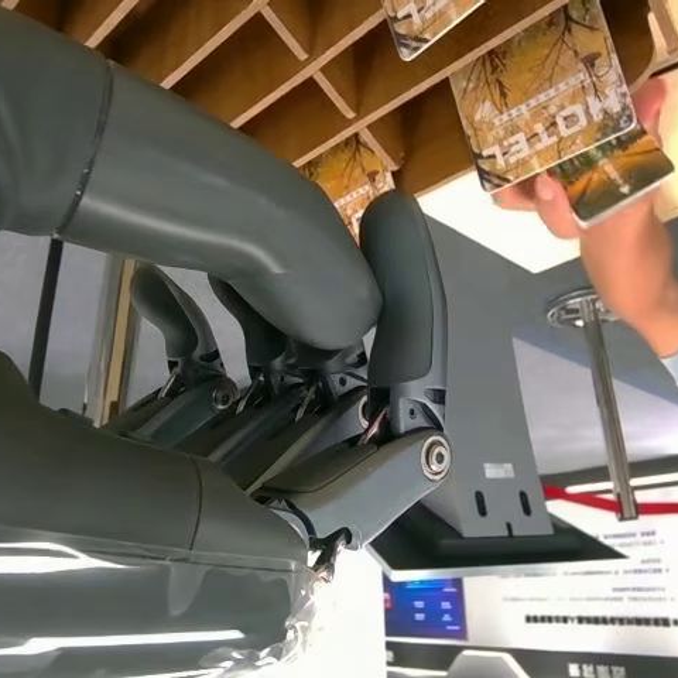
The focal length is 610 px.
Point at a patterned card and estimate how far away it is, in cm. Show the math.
Location: (541, 92)
Opposite edges: (465, 126), (617, 57)
Size in pixels = √((617 − 465)² + (126 − 57)²) = 167 px
Physical size ≈ 5.1 cm
Distance = focal length × physical size / size in pixels = 610 × 5.1 / 167 = 18.6 cm
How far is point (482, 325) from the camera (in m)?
1.238
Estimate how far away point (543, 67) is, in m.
0.193
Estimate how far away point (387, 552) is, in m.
0.980
